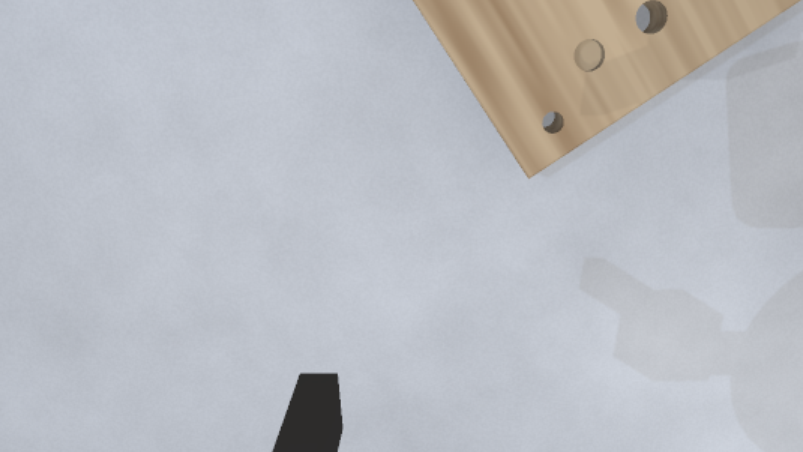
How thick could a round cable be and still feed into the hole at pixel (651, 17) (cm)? 0.8
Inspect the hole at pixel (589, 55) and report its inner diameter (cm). 0.8
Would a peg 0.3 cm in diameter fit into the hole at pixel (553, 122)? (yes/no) Yes.
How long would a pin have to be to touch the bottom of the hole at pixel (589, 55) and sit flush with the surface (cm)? 0.4
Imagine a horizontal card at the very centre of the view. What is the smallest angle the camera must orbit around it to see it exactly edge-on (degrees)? 74
